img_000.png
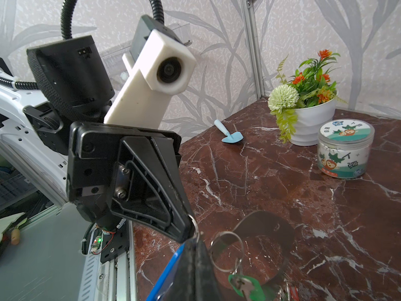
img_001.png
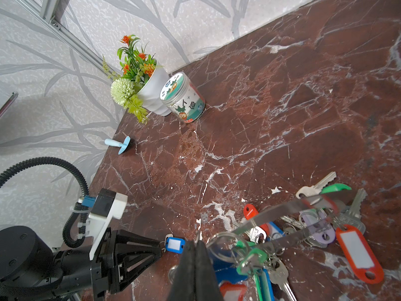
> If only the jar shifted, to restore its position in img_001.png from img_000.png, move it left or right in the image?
Left
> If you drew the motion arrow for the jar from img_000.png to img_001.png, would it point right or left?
Left
